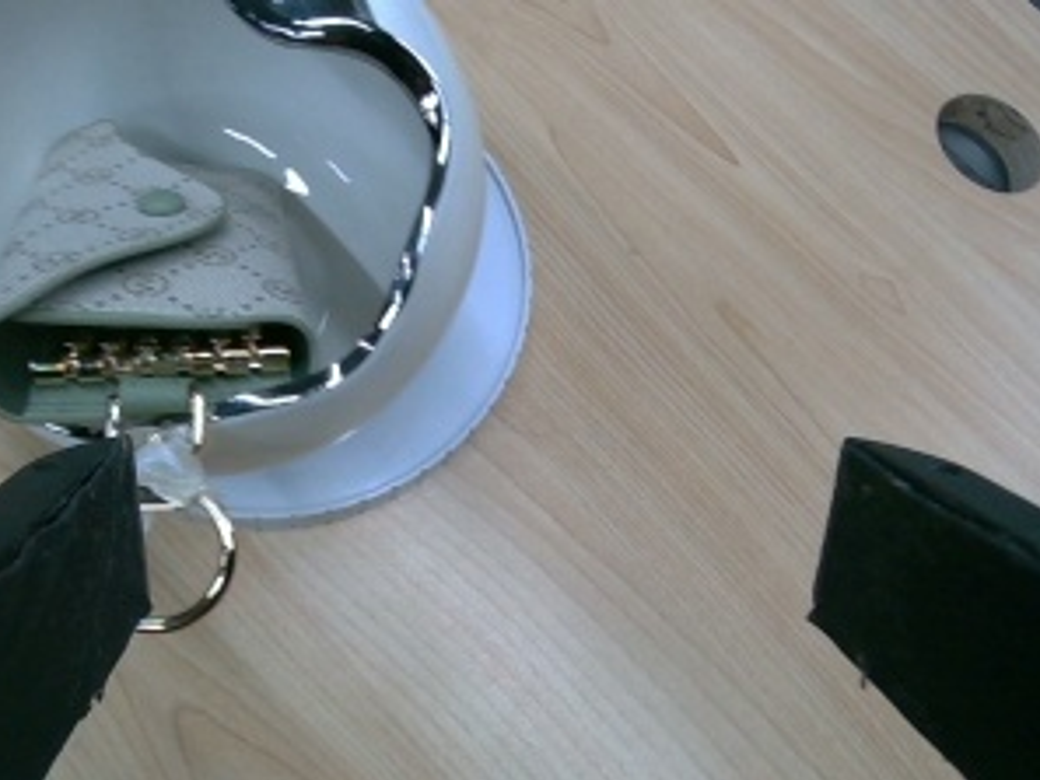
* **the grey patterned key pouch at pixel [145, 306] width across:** 61 millimetres
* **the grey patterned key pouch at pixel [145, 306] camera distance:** 143 millimetres
